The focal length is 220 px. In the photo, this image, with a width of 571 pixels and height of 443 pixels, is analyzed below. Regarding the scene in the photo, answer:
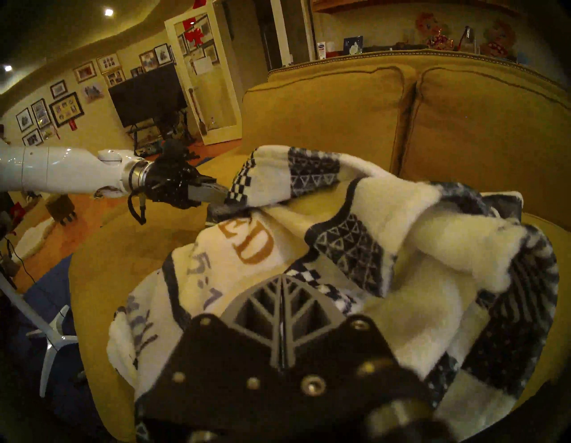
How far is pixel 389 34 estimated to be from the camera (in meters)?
1.545

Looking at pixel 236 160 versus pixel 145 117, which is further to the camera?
pixel 145 117

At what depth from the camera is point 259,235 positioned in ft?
0.735

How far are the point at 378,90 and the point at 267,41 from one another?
367.2cm

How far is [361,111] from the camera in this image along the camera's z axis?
0.537 m

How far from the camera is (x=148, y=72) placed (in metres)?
3.386

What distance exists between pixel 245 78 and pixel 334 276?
12.805 ft

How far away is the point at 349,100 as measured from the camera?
54.9 cm

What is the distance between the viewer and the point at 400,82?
1.595ft

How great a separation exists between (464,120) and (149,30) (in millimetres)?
5307

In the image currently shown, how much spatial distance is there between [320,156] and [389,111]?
44.4cm

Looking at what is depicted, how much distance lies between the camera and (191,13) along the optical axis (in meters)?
2.514

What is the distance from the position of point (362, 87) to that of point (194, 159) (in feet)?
10.328

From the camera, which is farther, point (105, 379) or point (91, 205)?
point (91, 205)

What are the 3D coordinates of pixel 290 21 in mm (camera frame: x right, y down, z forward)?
(80, -1756, 1671)

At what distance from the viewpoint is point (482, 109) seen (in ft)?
1.182

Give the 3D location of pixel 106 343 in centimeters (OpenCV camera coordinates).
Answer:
(-26.5, 18.8, 27.4)

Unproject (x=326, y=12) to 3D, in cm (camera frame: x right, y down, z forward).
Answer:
(40.8, -185.1, 163.5)

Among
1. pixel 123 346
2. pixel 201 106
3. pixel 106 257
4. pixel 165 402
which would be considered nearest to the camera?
pixel 165 402

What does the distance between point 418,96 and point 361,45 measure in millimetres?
1735

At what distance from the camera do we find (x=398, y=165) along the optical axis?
0.552m

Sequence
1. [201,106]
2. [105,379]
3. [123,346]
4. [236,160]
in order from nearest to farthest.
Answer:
[123,346], [105,379], [236,160], [201,106]

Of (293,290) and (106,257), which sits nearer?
(293,290)
